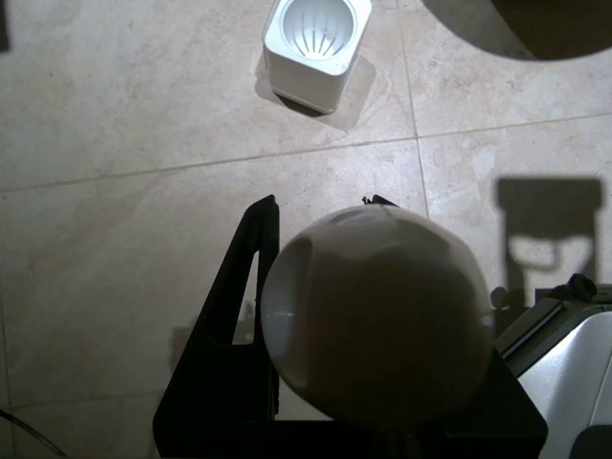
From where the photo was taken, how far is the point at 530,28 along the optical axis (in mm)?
632

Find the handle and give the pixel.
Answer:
(375, 313)

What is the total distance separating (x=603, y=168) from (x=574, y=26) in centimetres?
20.5

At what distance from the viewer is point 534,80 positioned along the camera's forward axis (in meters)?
0.627

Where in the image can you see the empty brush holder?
[317,46]

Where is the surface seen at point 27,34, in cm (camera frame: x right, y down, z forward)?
(-40.8, -28.6, 61.9)

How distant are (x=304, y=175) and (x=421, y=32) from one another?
262 mm

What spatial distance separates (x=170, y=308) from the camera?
0.599 m

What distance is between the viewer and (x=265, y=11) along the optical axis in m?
0.628

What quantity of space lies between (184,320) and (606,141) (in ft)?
2.085

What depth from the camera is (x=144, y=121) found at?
2.014 feet

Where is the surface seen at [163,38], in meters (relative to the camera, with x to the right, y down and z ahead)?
(-0.206, -0.276, 0.622)

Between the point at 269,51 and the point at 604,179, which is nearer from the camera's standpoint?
the point at 269,51

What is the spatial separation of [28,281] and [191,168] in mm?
281

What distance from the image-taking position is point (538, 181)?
61.9cm

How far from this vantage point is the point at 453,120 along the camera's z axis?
24.49 inches

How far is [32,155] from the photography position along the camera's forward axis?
608mm

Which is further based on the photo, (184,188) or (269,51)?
(184,188)
